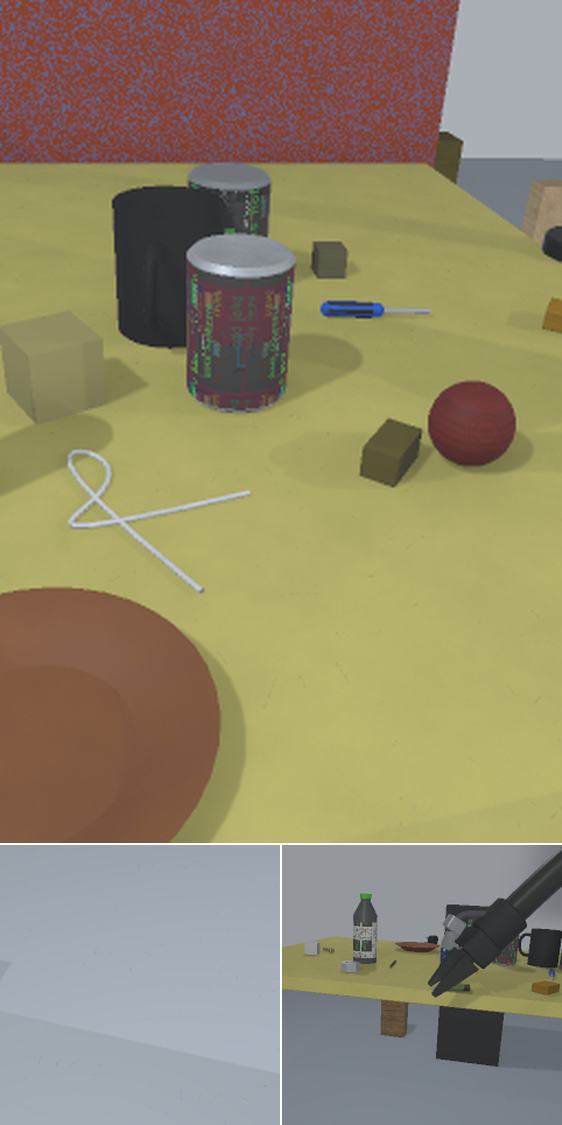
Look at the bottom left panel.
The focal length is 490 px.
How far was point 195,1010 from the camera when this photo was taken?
1278 millimetres

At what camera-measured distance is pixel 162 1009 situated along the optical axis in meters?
1.296

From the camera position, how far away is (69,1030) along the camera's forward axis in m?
1.299

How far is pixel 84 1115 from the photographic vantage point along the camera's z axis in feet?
3.767

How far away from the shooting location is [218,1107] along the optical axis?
110.3cm
